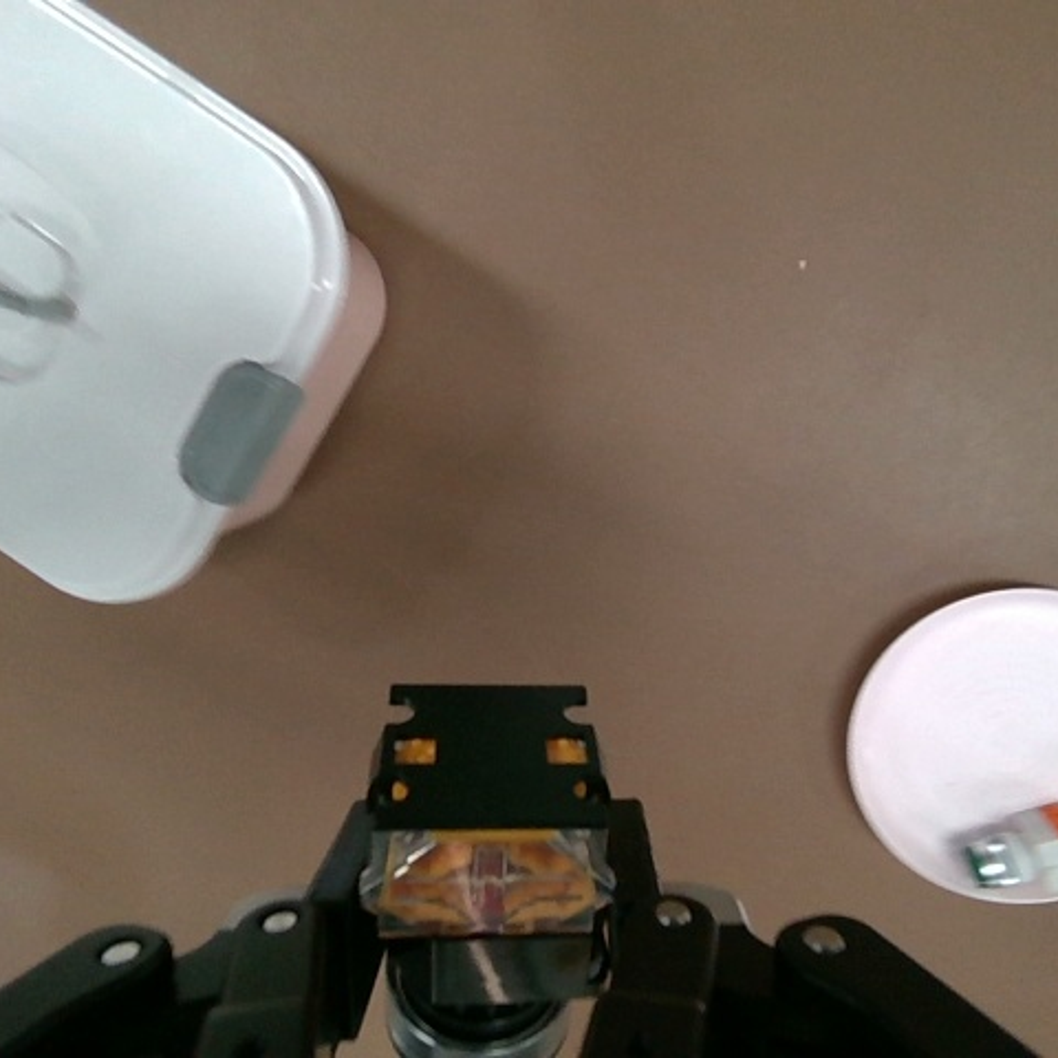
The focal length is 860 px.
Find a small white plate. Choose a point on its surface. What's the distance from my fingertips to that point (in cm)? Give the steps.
Where the fingertips would meet: at (495, 843), depth ≈ 16.4 cm
Small white plate: at (1019, 699), depth ≈ 48.7 cm
Ahead = object depth − fingertip depth = 48.7 − 16.4 = 32.3 cm
Right of the fingertips ≈ 28.0 cm
Down from the fingertips ≈ 3.7 cm
Straight-line distance = √(ahead² + right² + down²) = √(32.3² + 28.0² + 3.7²) = 42.9 cm
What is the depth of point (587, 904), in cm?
11.8
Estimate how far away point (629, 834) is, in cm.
14.2
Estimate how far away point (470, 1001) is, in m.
0.122
